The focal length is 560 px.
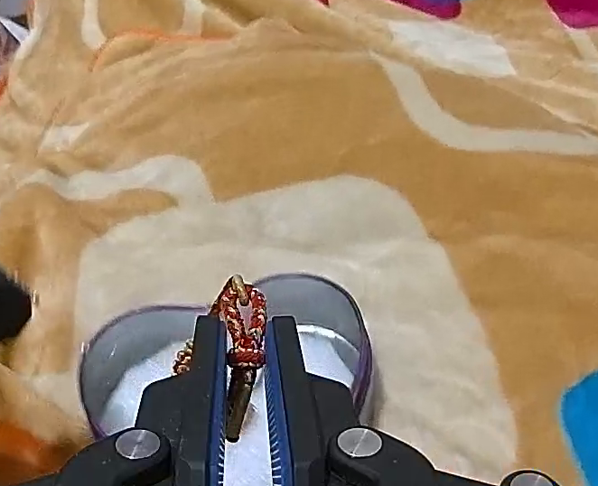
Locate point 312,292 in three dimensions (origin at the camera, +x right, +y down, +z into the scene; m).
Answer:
(0.005, 0.018, 0.204)

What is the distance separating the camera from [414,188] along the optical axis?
0.869 ft

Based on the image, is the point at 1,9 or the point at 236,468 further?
the point at 1,9

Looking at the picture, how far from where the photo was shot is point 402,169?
0.271 meters

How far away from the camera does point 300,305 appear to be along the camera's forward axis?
0.664 ft

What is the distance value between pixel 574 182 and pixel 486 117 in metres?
0.064

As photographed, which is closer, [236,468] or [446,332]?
[236,468]

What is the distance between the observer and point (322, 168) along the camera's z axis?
0.277 m

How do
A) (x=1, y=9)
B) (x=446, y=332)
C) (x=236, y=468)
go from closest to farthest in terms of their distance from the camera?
(x=236, y=468) → (x=446, y=332) → (x=1, y=9)

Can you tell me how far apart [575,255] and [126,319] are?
187 mm

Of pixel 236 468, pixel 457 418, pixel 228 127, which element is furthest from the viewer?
pixel 228 127

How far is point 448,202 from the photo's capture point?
0.849ft

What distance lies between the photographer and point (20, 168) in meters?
0.340

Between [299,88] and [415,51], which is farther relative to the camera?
[415,51]

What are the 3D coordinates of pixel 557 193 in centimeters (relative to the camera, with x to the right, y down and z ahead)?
(12.7, -2.2, 25.3)

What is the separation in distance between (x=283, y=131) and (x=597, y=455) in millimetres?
217

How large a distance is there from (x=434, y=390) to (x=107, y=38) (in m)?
0.497

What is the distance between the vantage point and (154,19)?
1.729 ft

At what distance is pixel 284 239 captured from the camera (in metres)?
0.262

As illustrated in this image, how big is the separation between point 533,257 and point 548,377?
0.192 ft

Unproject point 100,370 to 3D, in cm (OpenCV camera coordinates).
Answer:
(-6.9, 4.6, 18.6)

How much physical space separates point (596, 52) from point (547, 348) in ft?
1.407

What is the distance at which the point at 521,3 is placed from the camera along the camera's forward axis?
55.7cm
